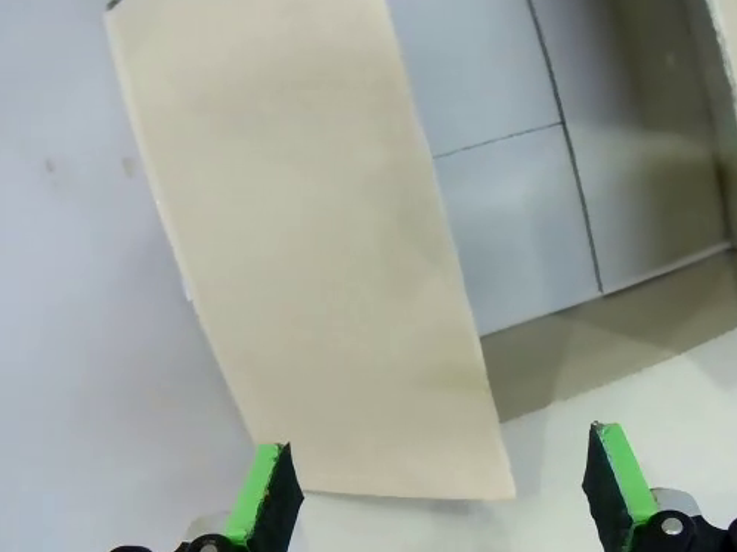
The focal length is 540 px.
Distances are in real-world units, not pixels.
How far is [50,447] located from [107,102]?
0.26 metres

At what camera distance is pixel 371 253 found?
18.6cm

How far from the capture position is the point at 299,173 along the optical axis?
18.6 centimetres

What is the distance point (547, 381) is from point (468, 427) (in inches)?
4.07

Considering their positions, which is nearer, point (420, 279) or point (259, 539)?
point (259, 539)

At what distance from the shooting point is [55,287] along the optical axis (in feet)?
1.07

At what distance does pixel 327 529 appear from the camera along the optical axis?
0.24 m

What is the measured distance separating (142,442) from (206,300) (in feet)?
0.64

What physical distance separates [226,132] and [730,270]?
0.34 metres

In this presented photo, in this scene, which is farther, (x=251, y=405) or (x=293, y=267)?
(x=251, y=405)

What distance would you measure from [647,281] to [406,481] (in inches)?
9.54

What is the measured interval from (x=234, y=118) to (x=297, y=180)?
0.04m

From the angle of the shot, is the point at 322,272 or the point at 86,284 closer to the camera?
the point at 322,272

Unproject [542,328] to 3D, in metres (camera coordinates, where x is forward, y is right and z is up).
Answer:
(0.337, 0.114, -0.034)

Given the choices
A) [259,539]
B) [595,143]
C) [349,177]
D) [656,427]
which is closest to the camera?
[259,539]

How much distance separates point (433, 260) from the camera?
177 millimetres

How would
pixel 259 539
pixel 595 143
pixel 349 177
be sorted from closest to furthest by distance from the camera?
1. pixel 259 539
2. pixel 349 177
3. pixel 595 143

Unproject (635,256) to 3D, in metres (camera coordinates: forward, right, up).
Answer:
(0.346, 0.188, 0.015)

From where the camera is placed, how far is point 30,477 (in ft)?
1.19

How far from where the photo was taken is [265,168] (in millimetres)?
192

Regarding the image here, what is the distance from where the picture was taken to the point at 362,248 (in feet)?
0.61

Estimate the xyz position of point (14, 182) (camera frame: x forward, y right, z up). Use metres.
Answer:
(0.306, -0.242, 0.064)

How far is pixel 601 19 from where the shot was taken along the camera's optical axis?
1.001ft
